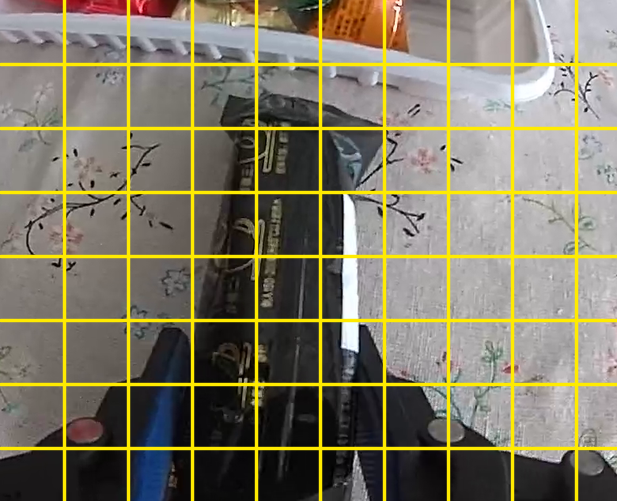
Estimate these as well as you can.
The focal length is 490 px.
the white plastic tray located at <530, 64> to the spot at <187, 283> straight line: 5.4 in
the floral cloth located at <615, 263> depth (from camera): 5.8 in
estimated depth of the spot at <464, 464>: 2.8 in
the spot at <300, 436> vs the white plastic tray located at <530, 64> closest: the spot at <300, 436>
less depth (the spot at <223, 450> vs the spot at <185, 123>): the spot at <223, 450>
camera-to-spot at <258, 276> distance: 4.1 in
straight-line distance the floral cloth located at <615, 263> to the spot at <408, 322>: 3.2 in
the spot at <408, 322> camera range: 5.4 in
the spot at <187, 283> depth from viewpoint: 5.5 in
